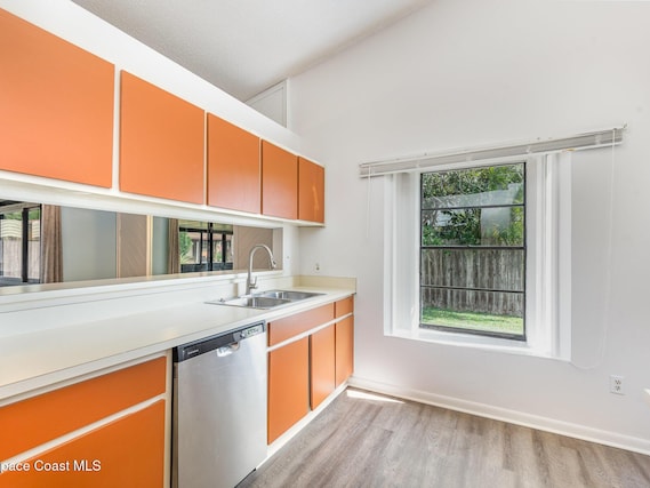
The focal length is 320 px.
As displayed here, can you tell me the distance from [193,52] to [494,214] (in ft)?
9.13

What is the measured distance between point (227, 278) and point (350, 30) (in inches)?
92.5

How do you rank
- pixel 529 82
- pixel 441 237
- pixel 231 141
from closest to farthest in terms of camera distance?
pixel 231 141 < pixel 529 82 < pixel 441 237

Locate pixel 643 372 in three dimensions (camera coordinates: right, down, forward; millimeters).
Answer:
(1945, 784, 2070)

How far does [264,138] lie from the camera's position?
2320 mm

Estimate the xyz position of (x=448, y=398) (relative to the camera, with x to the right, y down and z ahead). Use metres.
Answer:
(0.96, 1.21, 2.59)

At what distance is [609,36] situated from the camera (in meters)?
2.17

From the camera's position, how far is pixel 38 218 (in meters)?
1.42

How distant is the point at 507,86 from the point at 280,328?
2386 millimetres

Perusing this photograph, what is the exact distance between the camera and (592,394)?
2193 millimetres

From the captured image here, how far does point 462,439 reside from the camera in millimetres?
2167

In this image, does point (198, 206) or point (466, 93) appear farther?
point (466, 93)

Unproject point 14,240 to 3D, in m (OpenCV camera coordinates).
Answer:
(-1.38, -0.02, 1.37)

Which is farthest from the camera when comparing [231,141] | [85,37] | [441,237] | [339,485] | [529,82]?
[441,237]

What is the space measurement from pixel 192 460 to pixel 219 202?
1317mm

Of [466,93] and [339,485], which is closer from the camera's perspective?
[339,485]

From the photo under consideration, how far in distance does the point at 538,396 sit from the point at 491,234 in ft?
4.00

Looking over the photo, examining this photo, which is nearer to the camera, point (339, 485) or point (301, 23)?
point (339, 485)

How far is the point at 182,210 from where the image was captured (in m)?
2.01

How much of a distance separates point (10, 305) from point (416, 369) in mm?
2617

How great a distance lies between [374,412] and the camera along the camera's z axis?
2.49 meters

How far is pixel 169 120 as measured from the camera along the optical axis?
5.37 feet

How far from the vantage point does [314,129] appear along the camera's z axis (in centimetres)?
319
